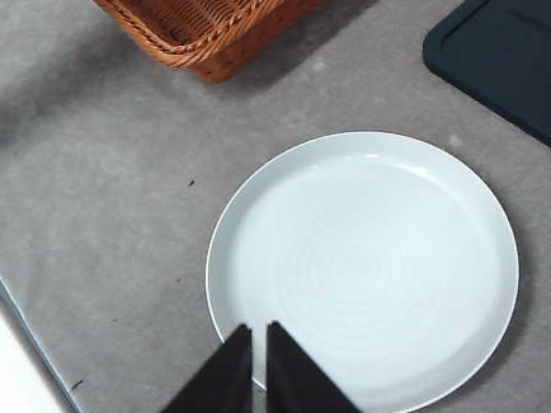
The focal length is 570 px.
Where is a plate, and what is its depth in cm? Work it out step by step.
Position in the image: (363, 240)
Edge pixels: (216, 227), (511, 311)
Apparent span = √((511 - 216)² + (311 - 227)²) = 307 px
True span ≈ 18.4 cm
Distance = focal length × true span / apparent span = 570 × 18.4 / 307 = 34.2 cm
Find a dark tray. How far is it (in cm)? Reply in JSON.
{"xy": [507, 47], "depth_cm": 40.6}
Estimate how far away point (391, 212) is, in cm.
36.8
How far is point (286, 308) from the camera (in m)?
0.356
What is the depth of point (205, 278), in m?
0.383
